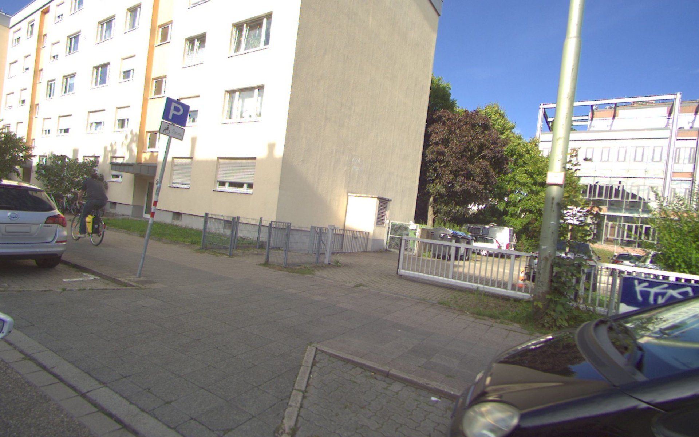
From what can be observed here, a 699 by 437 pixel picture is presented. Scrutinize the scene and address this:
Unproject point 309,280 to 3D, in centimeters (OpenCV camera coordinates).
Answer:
(-95, 115, 828)

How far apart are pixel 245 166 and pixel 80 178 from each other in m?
12.8

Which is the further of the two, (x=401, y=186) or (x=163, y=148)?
(x=401, y=186)

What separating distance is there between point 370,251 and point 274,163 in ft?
18.4

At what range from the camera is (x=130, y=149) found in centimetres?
1956

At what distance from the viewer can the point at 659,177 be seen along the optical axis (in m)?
34.9

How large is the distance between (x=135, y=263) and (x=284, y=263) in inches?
131

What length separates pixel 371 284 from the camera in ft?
27.8

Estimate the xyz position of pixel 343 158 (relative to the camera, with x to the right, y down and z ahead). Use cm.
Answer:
(-33, -306, 1633)

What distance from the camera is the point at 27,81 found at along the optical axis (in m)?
29.9

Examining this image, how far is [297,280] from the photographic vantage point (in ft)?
26.2

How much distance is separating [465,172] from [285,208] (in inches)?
515

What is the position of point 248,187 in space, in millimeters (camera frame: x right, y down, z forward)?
(-4145, -1564, 14445)

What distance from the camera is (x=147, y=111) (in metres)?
19.3

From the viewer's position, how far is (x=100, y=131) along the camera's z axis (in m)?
22.1

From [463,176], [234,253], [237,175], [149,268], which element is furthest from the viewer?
[463,176]

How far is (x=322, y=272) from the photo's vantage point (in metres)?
9.46

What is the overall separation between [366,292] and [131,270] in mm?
4619

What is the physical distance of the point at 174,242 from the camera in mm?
11587

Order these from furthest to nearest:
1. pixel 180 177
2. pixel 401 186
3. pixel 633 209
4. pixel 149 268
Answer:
1. pixel 633 209
2. pixel 401 186
3. pixel 180 177
4. pixel 149 268

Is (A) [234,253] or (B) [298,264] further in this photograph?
(A) [234,253]

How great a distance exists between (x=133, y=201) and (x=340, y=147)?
1181 centimetres

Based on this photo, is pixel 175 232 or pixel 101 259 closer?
pixel 101 259
